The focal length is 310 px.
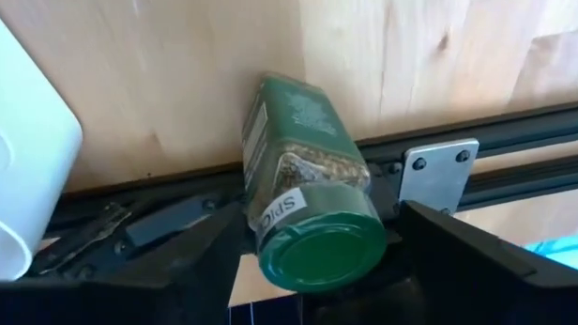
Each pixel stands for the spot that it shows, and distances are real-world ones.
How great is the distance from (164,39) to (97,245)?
0.376 ft

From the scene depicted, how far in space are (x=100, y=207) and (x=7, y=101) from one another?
83 mm

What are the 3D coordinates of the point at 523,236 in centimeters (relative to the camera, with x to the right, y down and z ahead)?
(24.0, 7.5, 30.9)

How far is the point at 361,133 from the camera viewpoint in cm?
20.7

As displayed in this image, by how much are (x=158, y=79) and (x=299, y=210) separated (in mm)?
119

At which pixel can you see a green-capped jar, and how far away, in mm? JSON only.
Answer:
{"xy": [305, 184], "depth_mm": 103}

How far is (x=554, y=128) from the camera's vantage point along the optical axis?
0.679ft

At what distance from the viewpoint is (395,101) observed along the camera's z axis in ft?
0.644

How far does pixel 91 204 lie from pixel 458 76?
9.73 inches

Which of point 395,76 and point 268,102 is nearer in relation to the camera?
point 268,102

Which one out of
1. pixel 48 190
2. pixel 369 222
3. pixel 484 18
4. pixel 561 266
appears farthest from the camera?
pixel 484 18

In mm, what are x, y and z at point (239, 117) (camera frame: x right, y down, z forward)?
(-30, -27, 187)

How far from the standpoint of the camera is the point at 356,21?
0.533 ft

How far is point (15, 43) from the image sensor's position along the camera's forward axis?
0.140 meters

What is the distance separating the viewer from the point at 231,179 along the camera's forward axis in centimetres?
19.6

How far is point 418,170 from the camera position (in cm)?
20.2

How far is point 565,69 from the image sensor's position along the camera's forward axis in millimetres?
200

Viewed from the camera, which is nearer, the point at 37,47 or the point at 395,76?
the point at 37,47
